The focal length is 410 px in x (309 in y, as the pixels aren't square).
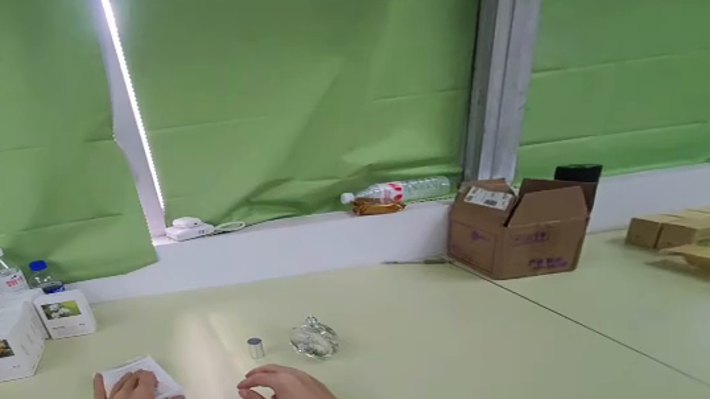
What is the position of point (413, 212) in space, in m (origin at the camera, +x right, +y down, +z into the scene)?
(0.103, 0.040, 0.913)

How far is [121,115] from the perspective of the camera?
71.4 cm

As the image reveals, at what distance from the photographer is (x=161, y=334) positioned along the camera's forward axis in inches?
23.32

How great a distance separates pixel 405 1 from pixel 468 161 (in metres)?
0.41

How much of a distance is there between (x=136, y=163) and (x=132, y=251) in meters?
0.23

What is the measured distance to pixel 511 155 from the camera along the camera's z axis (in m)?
1.04

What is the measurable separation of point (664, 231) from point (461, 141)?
417 millimetres

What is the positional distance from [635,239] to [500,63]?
20.15 inches

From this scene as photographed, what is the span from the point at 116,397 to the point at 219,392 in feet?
0.45

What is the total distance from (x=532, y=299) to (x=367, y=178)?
16.39 inches

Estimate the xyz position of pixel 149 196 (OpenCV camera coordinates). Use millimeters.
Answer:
(-401, -20, 763)

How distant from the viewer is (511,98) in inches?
38.58

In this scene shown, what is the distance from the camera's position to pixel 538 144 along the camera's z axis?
3.506 feet

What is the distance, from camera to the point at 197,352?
54.4 centimetres

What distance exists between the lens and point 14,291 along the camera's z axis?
578mm

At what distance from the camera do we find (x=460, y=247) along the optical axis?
2.997 feet

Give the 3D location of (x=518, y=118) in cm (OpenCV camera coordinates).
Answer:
(28.6, -19.3, 101.4)

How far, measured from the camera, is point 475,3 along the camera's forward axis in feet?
3.07
